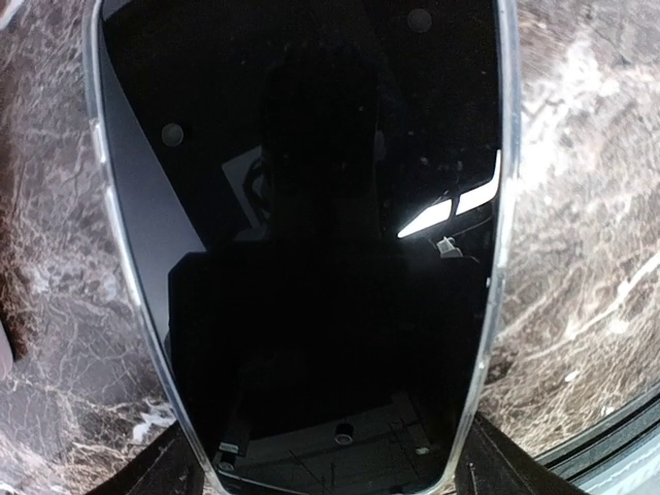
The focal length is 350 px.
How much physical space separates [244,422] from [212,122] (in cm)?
7.0

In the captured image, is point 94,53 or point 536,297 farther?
point 536,297

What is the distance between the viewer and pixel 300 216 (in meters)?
0.07

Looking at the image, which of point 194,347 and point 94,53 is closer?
point 94,53

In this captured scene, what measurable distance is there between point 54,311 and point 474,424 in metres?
0.12

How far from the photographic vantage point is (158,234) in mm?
71

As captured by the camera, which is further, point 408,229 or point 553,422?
point 553,422

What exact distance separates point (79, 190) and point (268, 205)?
4.5 cm

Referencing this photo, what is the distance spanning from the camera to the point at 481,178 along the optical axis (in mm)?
67

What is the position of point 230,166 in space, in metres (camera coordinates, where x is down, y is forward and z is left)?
(-0.016, 0.065, 0.018)

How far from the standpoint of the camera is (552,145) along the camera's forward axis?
0.211 ft

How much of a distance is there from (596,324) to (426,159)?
7.6 centimetres

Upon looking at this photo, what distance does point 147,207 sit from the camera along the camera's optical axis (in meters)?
0.07

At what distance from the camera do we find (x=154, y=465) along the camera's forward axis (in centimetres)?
6.0

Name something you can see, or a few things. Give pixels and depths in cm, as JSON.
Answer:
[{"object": "phone", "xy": [300, 237], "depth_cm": 7.0}, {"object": "dark marbled tabletop", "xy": [583, 197], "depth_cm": 6.8}]

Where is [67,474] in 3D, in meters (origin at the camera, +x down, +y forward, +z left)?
(0.106, 0.112, 0.119)

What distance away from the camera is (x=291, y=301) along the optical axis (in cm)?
7.4

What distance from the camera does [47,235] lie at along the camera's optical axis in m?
0.07
